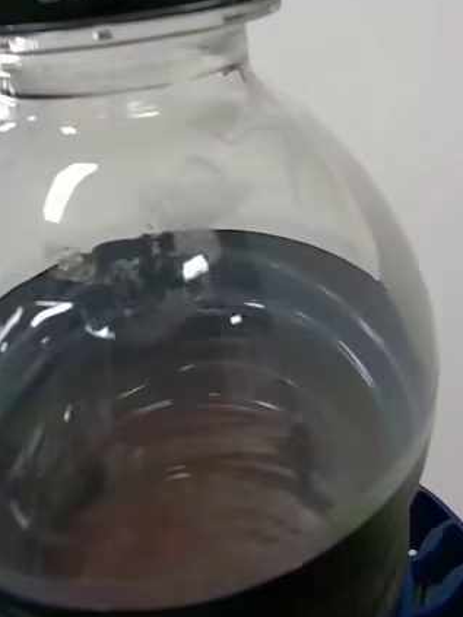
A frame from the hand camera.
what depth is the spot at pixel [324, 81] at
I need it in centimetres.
Roughly 38.2 centimetres
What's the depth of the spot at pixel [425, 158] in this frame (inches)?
Roughly 14.8 inches
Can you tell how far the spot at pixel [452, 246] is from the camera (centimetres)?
Roughly 38.4 centimetres
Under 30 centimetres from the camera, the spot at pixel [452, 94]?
No
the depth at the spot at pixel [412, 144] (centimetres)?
Roughly 37.5 centimetres
